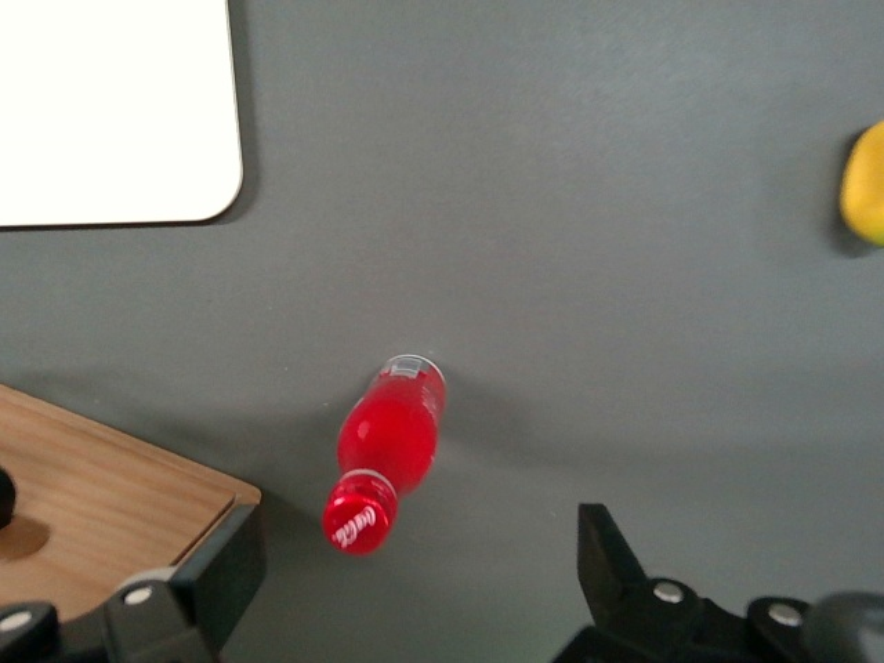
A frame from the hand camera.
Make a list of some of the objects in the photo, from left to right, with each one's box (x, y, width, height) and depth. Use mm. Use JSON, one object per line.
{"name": "white rectangular board", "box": [0, 0, 242, 227], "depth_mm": 356}
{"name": "red plastic bottle", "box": [323, 355, 122, 199], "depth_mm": 258}

